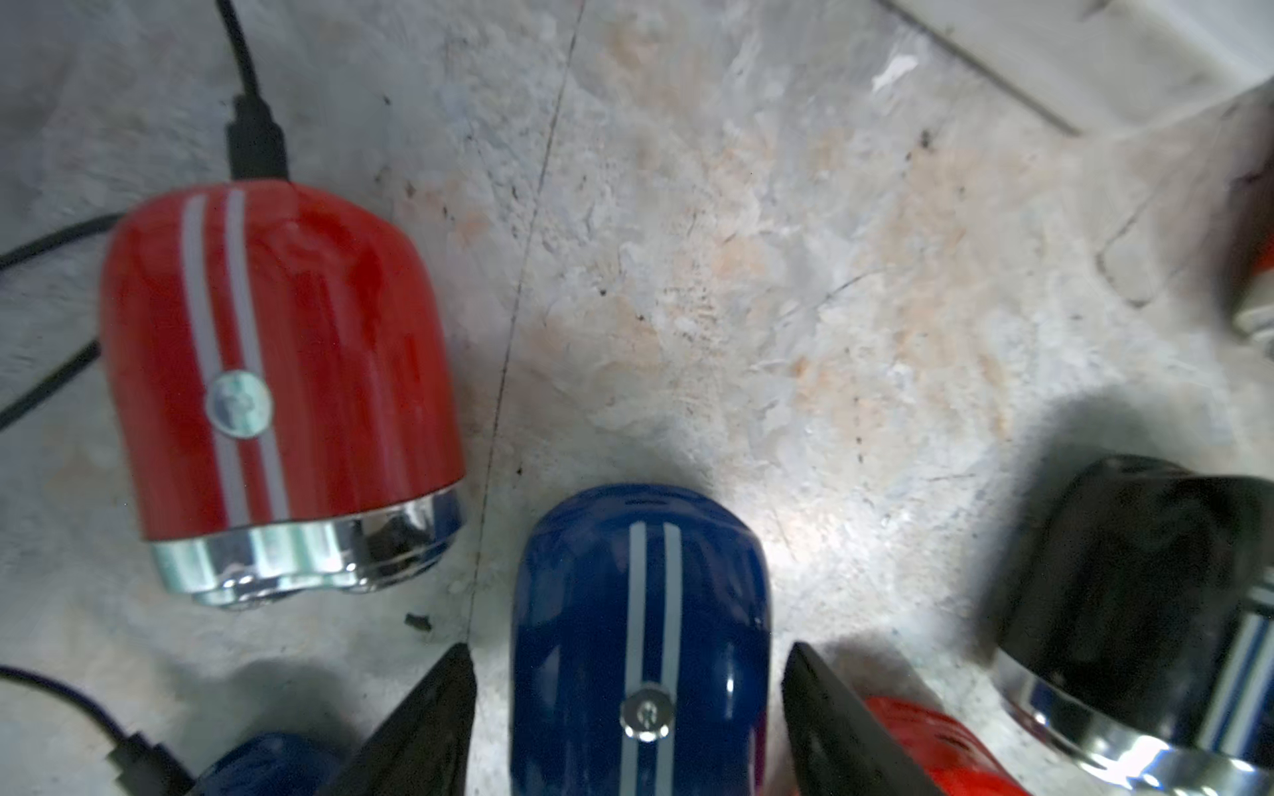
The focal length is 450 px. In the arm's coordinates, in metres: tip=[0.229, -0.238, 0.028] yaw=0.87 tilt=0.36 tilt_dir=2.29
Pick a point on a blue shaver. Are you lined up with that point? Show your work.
Blue shaver: pixel (640, 619)
Spot straight below the gripper: (629, 657)
Error right in the picture ~ 0.001 m
Error up in the picture ~ 0.016 m
Picture right, in the arm's axes = (cos(yaw), sin(yaw)) = (cos(0.87), sin(0.87)) = (0.645, 0.764)
Picture up, in the arm's axes = (-sin(yaw), cos(yaw)) = (-0.764, 0.645)
Move = error right * picture right + error up * picture up = 0.001 * (0.645, 0.764) + 0.016 * (-0.764, 0.645) = (-0.012, 0.011) m
New position = tip + move = (0.229, -0.238) + (-0.012, 0.011) = (0.217, -0.227) m
Distance to move = sqrt((-0.012)**2 + 0.011**2) = 0.016 m
Lined up (within 0.02 m)? 0.016 < 0.02, so yes
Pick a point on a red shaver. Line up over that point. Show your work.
Red shaver: pixel (277, 387)
Spot straight below the gripper: (629, 657)
Error right in the picture ~ -0.060 m
Error up in the picture ~ 0.055 m
Picture right, in the arm's axes = (cos(yaw), sin(yaw)) = (cos(0.87), sin(0.87)) = (0.645, 0.764)
Picture up, in the arm's axes = (-sin(yaw), cos(yaw)) = (-0.764, 0.645)
Move = error right * picture right + error up * picture up = -0.060 * (0.645, 0.764) + 0.055 * (-0.764, 0.645) = (-0.081, -0.010) m
New position = tip + move = (0.229, -0.238) + (-0.081, -0.010) = (0.148, -0.248) m
Distance to move = sqrt((-0.081)**2 + (-0.010)**2) = 0.082 m
Lined up before the move (within 0.02 m)? 0.082 >= 0.02, so no
